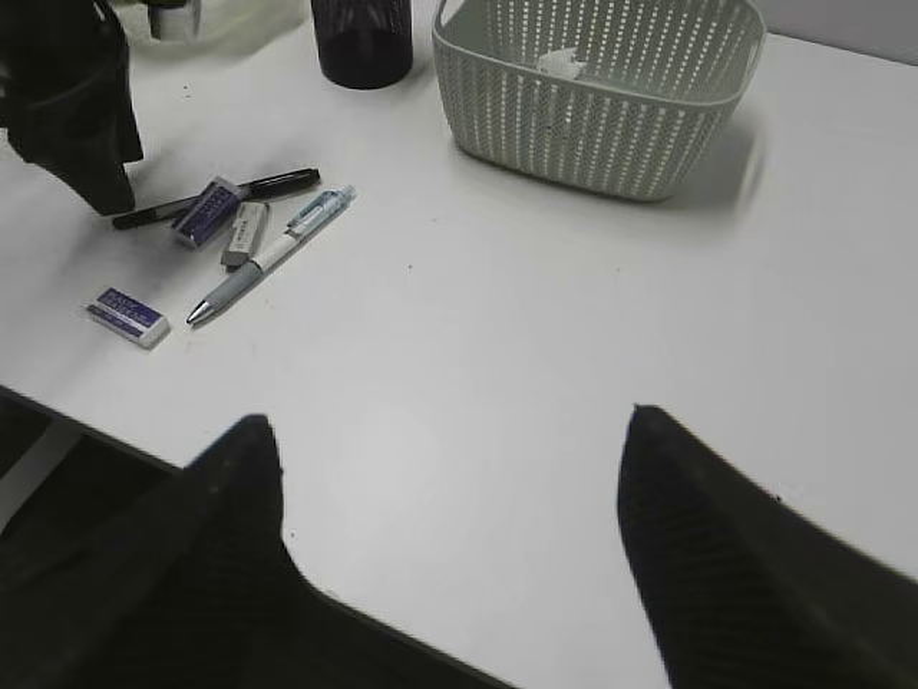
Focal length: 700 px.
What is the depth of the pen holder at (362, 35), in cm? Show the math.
Physical size ≈ 7.3 cm
Edge pixels: (317, 44), (410, 44)
Apparent size = 410 - 317 = 93 px
Depth = focal length · physical size / apparent size = 700 · 7.3 / 93 = 54.9 cm
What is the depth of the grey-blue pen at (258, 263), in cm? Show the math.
Physical size ≈ 14.3 cm
Edge pixels: (188, 324), (349, 187)
Apparent size = √((349 - 188)² + (324 - 187)²) = 211 px
Depth = focal length · physical size / apparent size = 700 · 14.3 / 211 = 47.4 cm
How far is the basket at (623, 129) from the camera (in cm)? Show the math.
Physical size ≈ 18.7 cm
Edge pixels: (443, 100), (737, 100)
Apparent size = 737 - 443 = 294 px
Depth = focal length · physical size / apparent size = 700 · 18.7 / 294 = 44.5 cm
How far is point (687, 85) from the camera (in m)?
0.54
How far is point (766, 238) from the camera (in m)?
0.47
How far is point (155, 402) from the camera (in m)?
0.39
